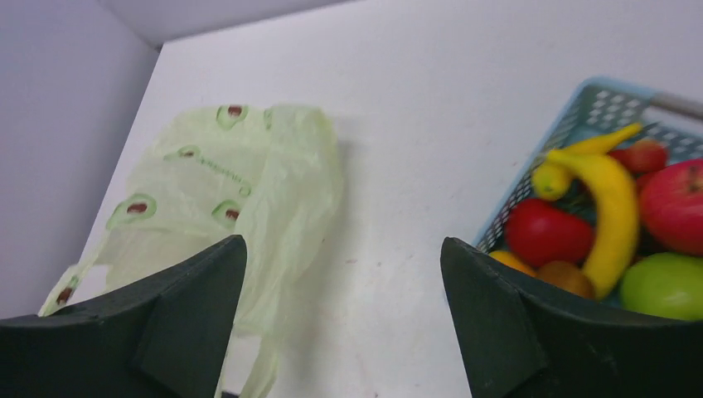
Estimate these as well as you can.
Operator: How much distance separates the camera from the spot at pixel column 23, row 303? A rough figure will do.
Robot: 26 inches or so.
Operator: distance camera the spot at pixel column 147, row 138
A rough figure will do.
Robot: That's 31 inches.
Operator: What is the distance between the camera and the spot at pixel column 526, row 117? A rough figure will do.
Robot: About 19 inches from the camera.
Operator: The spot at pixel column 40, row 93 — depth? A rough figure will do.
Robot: About 27 inches.
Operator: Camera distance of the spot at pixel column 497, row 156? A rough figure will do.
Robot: Its depth is about 19 inches.
